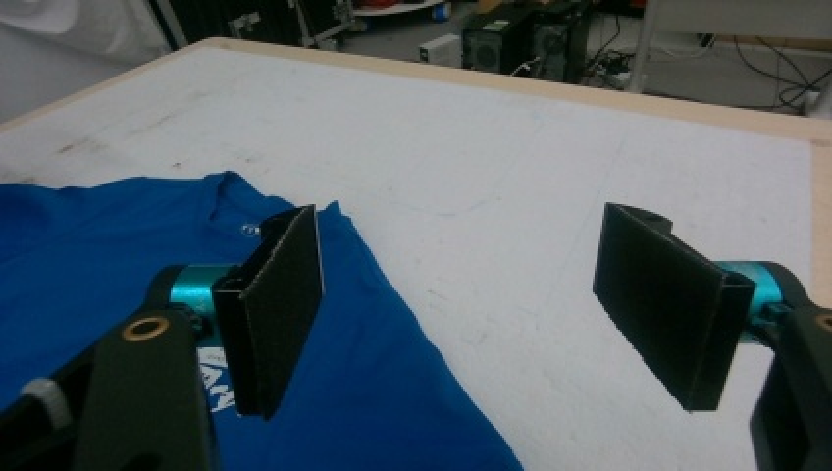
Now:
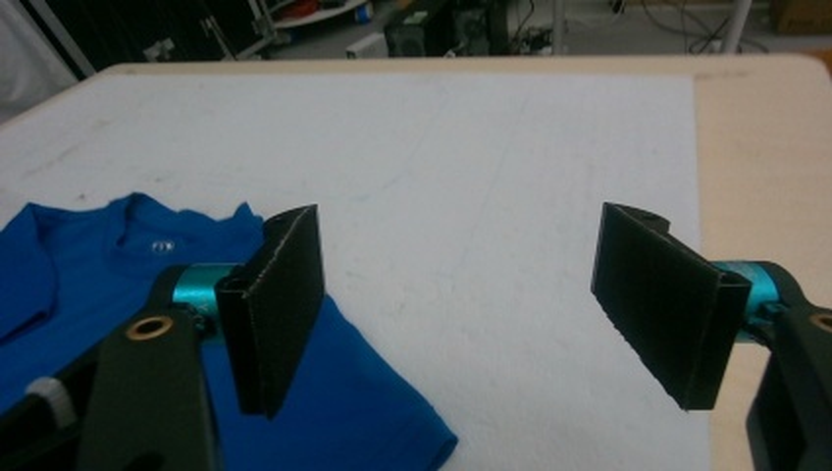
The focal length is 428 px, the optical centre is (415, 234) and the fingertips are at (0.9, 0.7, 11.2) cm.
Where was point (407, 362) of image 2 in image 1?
[486, 396]
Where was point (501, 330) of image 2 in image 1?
[585, 382]
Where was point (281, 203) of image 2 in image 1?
[367, 205]
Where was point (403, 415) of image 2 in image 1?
[479, 450]
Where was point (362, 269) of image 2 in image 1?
[444, 289]
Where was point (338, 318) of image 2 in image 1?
[420, 337]
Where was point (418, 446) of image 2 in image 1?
out of view
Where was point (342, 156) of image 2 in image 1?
[429, 167]
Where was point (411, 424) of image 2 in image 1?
[488, 463]
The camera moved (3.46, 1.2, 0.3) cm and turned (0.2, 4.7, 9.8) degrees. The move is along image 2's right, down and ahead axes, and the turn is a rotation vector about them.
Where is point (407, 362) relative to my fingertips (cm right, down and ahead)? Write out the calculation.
Same point in image 1: (486, 396)
Lens distortion: small
Corrected for the turn = (486, 396) rotated by (-0.2, -4.7, -9.8) degrees = (477, 384)
Shift in x = 477 - 407 = 70 px
Pixels from centre = 477 - 415 = 62 px
Depth = (focal length · move right - pixels from centre · move ahead) / shift = (428 · 3.46 - 62 · 0.3) / 70 = (1480.88 - 18.6) / 70 = 1462.28 / 70 = 20.9 cm
Right of the camera = (x - centre x) · depth / focal length = (407 - 415) · 20.9 / 428 = -0.4 cm
Down from the camera = (y - centre y) · depth / focal length = (362 - 234) · 20.9 / 428 = 6.3 cm
From the fingertips = (right, down, depth) - fingertips = (-0.4, 6.3, 20.9) - (0.9, 0.7, 11.2) = (-1.3, 5.6, 9.7) cm
Between the fingers? no
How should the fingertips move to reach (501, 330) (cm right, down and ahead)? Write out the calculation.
Same point in image 1: (585, 382)
Lens distortion: small
Corrected for the turn = (585, 382) rotated by (-0.2, -4.7, -9.8) degrees = (568, 352)
Shift in x = 568 - 501 = 67 px
Pixels from centre = 568 - 415 = 153 px
Depth = (focal length · move right - pixels from centre · move ahead) / shift = (428 · 3.46 - 153 · 0.3) / 67 = (1480.88 - 45.9) / 67 = 1434.98 / 67 = 21.4 cm
Right of the camera = (x - centre x) · depth / focal length = (501 - 415) · 21.4 / 428 = 4.3 cm
Down from the camera = (y - centre y) · depth / focal length = (330 - 234) · 21.4 / 428 = 4.8 cm
From the fingertips = (right, down, depth) - fingertips = (4.3, 4.8, 21.4) - (0.9, 0.7, 11.2) = (3.4, 4.1, 10.2) cm
Between the fingers? no
